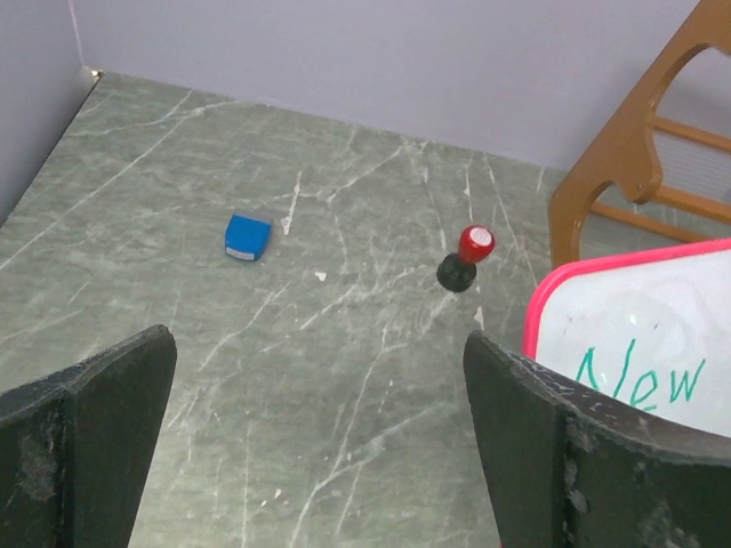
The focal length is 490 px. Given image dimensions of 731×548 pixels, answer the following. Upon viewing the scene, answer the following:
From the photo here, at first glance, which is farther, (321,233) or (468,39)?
(468,39)

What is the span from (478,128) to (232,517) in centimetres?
57.1

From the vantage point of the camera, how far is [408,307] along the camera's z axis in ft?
1.746

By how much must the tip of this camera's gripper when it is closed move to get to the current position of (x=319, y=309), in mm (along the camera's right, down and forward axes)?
(-34, 18, 355)

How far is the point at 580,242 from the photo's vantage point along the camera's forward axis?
64.7cm

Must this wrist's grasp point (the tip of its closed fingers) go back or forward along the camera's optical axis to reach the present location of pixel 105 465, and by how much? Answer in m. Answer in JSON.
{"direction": "back", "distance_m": 0.048}

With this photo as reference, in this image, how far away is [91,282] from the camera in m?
0.461

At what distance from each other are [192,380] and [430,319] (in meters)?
0.249

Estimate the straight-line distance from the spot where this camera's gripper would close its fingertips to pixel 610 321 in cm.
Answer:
18.2

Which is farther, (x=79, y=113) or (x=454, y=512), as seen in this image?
(x=79, y=113)

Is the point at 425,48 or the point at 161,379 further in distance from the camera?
the point at 425,48

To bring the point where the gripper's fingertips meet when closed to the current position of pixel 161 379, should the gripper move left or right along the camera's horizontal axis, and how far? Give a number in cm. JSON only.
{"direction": "left", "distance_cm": 4.3}

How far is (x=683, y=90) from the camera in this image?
632 mm

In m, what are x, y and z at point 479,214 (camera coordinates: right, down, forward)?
(0.146, -0.077, 0.647)

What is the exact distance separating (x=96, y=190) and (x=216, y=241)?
5.79 inches

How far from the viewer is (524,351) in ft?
0.815

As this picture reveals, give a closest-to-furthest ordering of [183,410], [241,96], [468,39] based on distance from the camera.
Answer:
[183,410] < [468,39] < [241,96]

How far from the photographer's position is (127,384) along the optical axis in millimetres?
111

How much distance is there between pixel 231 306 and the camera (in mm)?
482

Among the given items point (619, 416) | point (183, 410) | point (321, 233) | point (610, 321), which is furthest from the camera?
point (321, 233)

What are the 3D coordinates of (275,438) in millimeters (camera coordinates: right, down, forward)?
(-77, 142, 418)

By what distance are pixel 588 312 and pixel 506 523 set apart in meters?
0.168

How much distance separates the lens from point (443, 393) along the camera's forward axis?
1.582 feet

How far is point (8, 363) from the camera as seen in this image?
1.313ft

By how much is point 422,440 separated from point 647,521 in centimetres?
40.4

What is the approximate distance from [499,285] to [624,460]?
52.7 cm

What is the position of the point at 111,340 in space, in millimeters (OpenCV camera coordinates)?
(-231, 61, 433)
